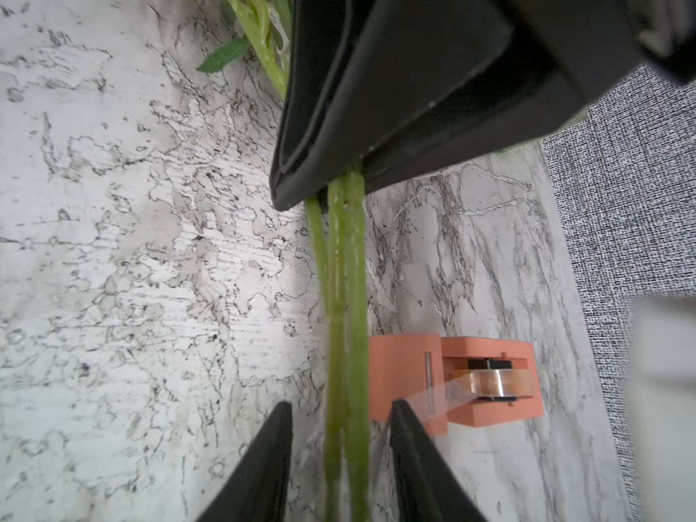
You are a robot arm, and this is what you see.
Along the optical axis, the point at (300,359) is offset behind the point at (77,263) by 4.9 cm.
The camera is separated from the point at (98,179) by 13.2 cm.
The vector from the point at (300,359) to the point at (160,157) has a length of 12.7 cm.
In camera coordinates, the point at (160,157) has a depth of 15.0 cm.
The actual distance between the point at (98,179) and the point at (502,459) is close to 33.8 cm.
The direct distance between the point at (526,495) and the point at (77,263) works out to 36.0 cm.
Ranking the point at (479,202) and the point at (526,495) by depth, the farther comes out as the point at (479,202).
The image puts the point at (502,459) at a depth of 25.6 cm.
